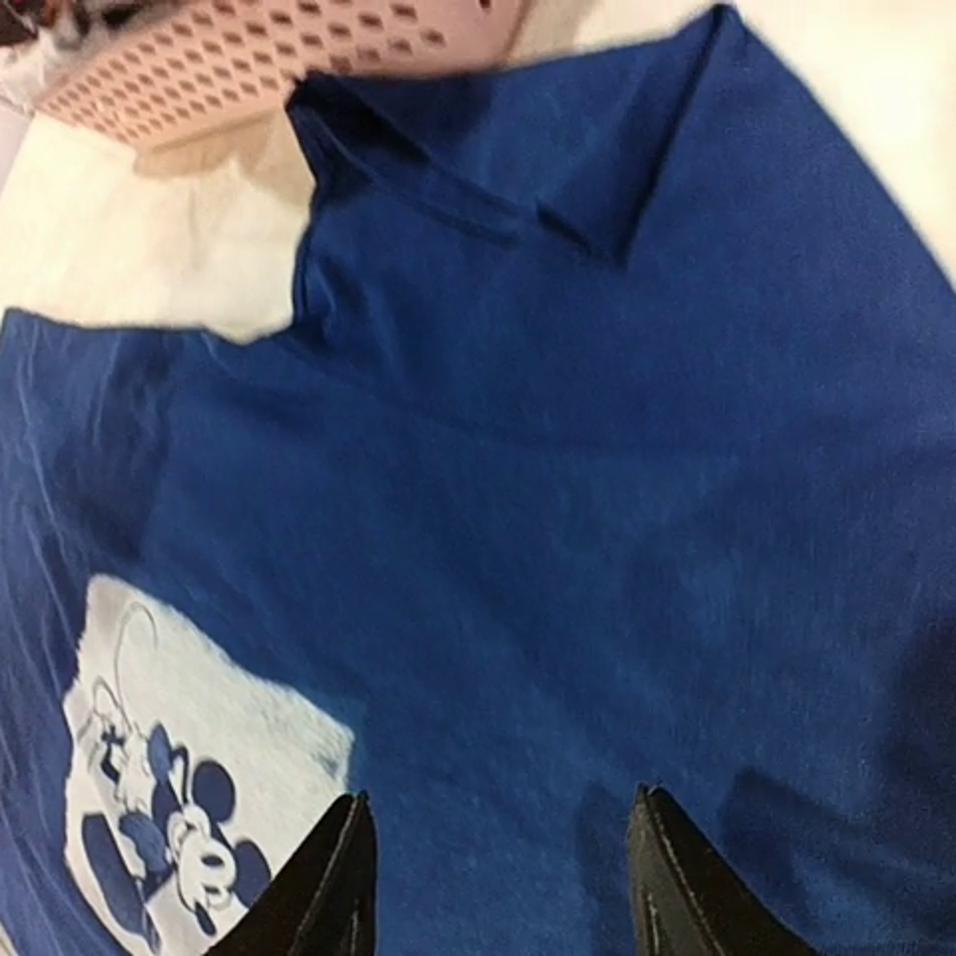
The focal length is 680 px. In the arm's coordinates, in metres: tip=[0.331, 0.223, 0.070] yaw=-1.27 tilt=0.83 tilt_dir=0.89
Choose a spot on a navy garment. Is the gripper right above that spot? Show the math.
Navy garment: at (620, 477)
Spot straight below the gripper: (636, 757)
Offset right in the image ≈ -0.001 m
Offset up in the image ≈ 0.065 m
Image right, in the arm's axes = (cos(yaw), sin(yaw)) = (cos(-1.27), sin(-1.27)) = (0.296, -0.955)
Image up, in the arm's axes = (-sin(yaw), cos(yaw)) = (0.955, 0.296)
Move = offset right × image right + offset up × image up = -0.001 × (0.296, -0.955) + 0.065 × (0.955, 0.296) = (0.062, 0.020) m
New position = tip + move = (0.331, 0.223) + (0.062, 0.020) = (0.393, 0.243) m
Length of the move = √(0.062² + 0.020²) = 0.065 m
Lined up (within 0.02 m)? 0.065 ≥ 0.02, so no
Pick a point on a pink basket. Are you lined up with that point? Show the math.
Pink basket: at (218, 64)
Spot straight below the gripper: (636, 757)
Offset right in the image ≈ -0.134 m
Offset up in the image ≈ 0.248 m
Image right, in the arm's axes = (cos(yaw), sin(yaw)) = (cos(-1.27), sin(-1.27)) = (0.296, -0.955)
Image up, in the arm's axes = (-sin(yaw), cos(yaw)) = (0.955, 0.296)
Move = offset right × image right + offset up × image up = -0.134 × (0.296, -0.955) + 0.248 × (0.955, 0.296) = (0.197, 0.201) m
New position = tip + move = (0.331, 0.223) + (0.197, 0.201) = (0.528, 0.424) m
Length of the move = √(0.197² + 0.201²) = 0.281 m
Lined up (within 0.02 m)? 0.281 ≥ 0.02, so no
